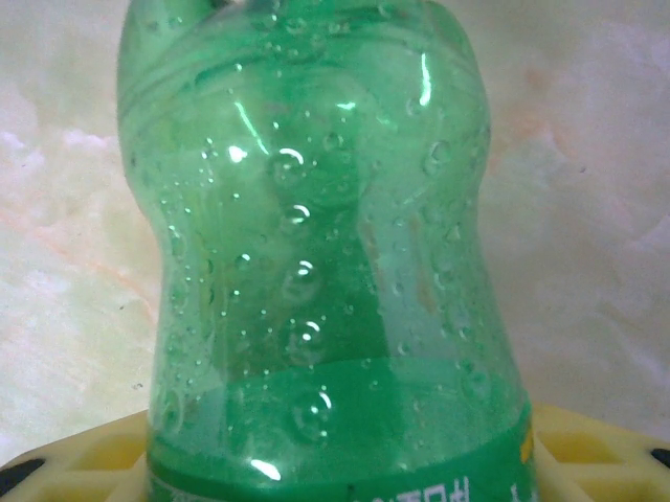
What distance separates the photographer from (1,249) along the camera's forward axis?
0.380ft

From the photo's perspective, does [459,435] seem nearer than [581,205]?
Yes

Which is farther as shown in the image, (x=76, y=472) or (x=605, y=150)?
(x=605, y=150)

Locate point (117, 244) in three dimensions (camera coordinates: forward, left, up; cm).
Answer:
(11.2, 6.1, 0.2)

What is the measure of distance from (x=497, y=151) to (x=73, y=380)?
0.128 metres

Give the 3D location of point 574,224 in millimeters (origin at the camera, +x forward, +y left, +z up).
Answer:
(99, -58, 7)

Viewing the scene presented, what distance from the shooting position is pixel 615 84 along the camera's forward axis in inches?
4.00

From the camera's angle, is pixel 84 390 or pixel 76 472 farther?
pixel 84 390

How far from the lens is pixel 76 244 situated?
11.4 centimetres

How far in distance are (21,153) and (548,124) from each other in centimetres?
14.7

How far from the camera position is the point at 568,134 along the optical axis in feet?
0.334

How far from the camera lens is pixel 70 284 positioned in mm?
113

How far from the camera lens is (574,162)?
0.101 m

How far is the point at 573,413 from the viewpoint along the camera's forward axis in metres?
0.074

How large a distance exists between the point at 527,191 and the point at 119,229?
0.109 meters

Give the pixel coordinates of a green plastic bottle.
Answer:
(326, 263)

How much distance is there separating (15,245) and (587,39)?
0.166m

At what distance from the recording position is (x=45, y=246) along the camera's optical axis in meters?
0.115
